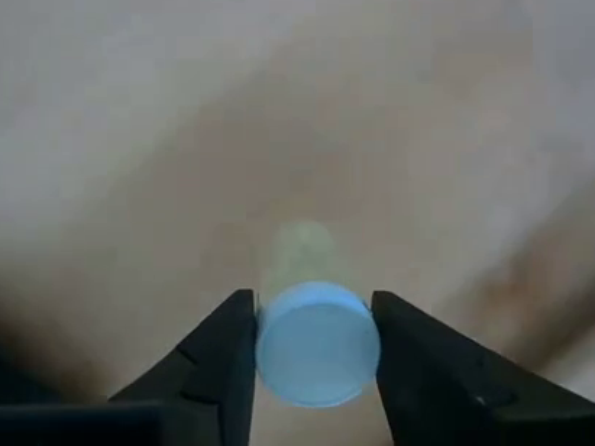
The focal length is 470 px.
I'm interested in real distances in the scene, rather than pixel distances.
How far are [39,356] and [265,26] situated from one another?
0.172m

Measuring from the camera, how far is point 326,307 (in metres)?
0.098

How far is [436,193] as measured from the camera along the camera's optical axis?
0.711 ft

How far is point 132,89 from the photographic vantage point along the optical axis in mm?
180

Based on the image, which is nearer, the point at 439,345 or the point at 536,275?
the point at 439,345

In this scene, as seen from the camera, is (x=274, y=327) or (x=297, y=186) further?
(x=297, y=186)

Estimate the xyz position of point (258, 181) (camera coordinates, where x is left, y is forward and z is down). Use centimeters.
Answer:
(1.7, 20.0, -1.7)

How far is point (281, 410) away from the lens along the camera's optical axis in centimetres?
23.3

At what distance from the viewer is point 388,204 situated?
21.4 cm

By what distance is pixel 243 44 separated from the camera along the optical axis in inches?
7.23

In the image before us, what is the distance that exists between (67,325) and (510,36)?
0.228m

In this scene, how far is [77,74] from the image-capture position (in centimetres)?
17.5

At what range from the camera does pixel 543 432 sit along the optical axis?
0.049 m

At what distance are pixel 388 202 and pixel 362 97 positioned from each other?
4.7 centimetres

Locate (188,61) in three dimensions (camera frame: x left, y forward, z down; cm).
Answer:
(4.2, 18.1, -6.3)

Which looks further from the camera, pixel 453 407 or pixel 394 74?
pixel 394 74

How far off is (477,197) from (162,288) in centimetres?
14.9

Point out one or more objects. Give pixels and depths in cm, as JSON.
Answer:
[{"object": "small medicine bottle", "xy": [311, 339], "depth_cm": 9.9}]
